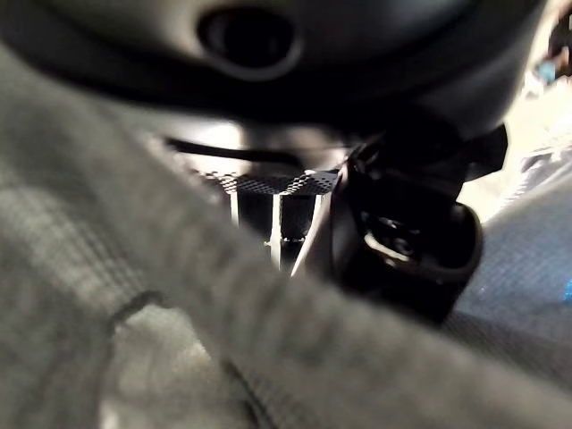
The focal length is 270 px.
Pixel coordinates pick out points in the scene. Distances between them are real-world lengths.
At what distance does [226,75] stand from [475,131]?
0.187 ft

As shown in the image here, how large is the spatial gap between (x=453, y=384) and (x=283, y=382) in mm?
24

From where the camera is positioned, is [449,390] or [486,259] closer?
[449,390]

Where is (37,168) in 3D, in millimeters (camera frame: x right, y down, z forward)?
(-53, -12, 55)

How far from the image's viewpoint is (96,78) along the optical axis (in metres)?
0.06

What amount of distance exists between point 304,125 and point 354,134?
1.5 centimetres

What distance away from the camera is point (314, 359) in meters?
0.04

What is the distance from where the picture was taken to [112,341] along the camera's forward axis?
2.18 inches

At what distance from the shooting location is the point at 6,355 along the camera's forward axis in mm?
49

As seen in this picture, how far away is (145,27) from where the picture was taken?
1.91 inches

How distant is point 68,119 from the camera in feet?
0.19

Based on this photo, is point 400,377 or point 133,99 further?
point 133,99

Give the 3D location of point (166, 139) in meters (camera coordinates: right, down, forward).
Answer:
(-0.040, -0.026, 0.082)

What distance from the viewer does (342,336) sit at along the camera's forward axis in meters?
0.04

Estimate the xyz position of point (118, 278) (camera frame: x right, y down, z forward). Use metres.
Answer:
(-0.038, 0.011, 0.057)

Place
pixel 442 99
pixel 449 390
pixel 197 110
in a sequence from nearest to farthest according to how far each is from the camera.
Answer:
pixel 449 390 → pixel 442 99 → pixel 197 110

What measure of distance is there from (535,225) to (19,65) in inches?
5.91

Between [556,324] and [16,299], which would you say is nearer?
[16,299]

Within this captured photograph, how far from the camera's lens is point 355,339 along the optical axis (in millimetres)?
39

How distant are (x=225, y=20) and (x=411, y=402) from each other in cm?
6.7

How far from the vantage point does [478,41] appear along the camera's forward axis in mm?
49

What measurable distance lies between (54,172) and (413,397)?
0.08 m

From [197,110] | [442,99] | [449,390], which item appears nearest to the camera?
[449,390]
